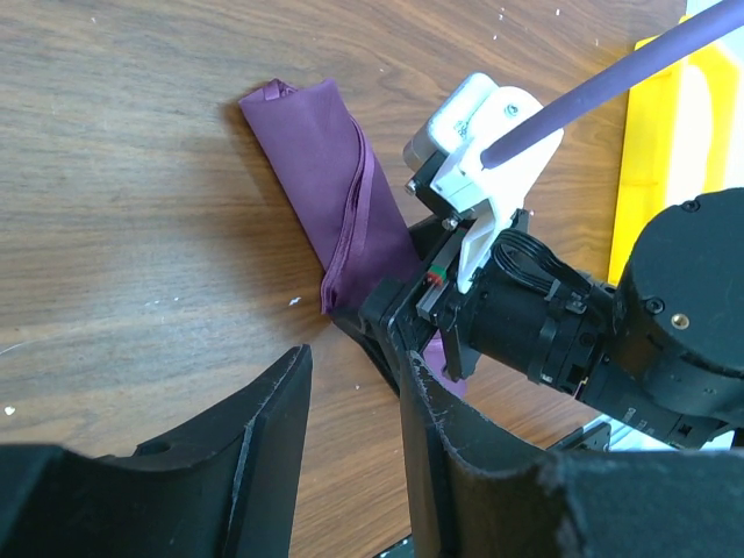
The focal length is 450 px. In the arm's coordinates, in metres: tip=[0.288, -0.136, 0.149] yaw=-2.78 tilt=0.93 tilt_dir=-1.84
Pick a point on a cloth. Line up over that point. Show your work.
Cloth: at (327, 167)
Spot straight below the gripper: (207, 298)
Offset right in the picture ≈ 0.063 m
Offset up in the picture ≈ 0.074 m
Picture right, in the arm's axes = (cos(yaw), sin(yaw)) = (cos(-2.78), sin(-2.78)) = (-0.935, -0.354)
Picture up, in the arm's axes = (-sin(yaw), cos(yaw)) = (0.354, -0.935)
Move = offset right * picture right + offset up * picture up = 0.063 * (-0.935, -0.354) + 0.074 * (0.354, -0.935) = (-0.033, -0.091) m
Goal = tip + move = (0.288, -0.136) + (-0.033, -0.091) = (0.255, -0.227) m
Distance to move = sqrt((-0.033)^2 + (-0.091)^2) = 0.097 m
Already lined up (within 0.02 m)? 0.097 >= 0.02, so no
